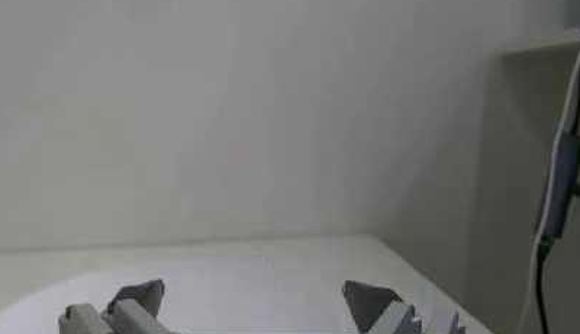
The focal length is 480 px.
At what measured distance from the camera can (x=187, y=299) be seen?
0.509 m

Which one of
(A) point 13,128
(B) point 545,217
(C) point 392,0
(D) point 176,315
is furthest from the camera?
(C) point 392,0

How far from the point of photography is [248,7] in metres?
0.690

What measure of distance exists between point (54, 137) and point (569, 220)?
0.833 m

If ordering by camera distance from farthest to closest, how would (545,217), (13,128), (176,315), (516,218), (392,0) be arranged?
(516,218) > (392,0) > (13,128) > (545,217) > (176,315)

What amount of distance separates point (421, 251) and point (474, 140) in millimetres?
197

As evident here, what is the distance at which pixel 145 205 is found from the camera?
2.318 feet

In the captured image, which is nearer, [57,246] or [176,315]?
[176,315]

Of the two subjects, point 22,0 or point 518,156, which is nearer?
point 22,0

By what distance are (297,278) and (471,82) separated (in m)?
0.421

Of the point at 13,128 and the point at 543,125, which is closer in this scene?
the point at 13,128

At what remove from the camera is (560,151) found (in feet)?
1.875

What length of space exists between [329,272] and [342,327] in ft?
0.510

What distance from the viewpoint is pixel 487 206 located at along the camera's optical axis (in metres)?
0.810

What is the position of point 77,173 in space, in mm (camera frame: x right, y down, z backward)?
(-320, 10, -681)

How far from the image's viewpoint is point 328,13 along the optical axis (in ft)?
2.338

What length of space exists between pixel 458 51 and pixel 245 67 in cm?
32.6

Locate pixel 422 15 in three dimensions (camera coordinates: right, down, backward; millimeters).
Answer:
(194, -225, -740)

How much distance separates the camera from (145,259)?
2.138 feet

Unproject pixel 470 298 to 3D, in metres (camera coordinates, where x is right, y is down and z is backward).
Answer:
(0.300, 0.221, -0.832)

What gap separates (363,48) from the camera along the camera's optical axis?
0.731m

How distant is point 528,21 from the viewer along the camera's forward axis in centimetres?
77.1

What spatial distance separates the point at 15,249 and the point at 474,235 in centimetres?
73.4
